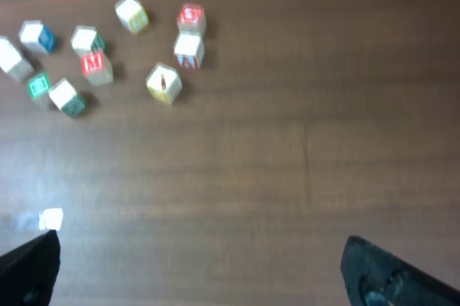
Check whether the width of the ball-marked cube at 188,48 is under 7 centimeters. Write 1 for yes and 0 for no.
1
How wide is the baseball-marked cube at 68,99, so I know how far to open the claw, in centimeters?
Something like 3.1 centimeters.
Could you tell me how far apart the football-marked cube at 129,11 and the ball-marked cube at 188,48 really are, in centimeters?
About 11.6 centimeters.
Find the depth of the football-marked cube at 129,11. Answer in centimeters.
Looks like 41.4 centimeters.
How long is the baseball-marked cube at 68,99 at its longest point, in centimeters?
Around 4.8 centimeters, longest side.
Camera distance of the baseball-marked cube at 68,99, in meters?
Roughly 0.373 meters from the viewpoint.
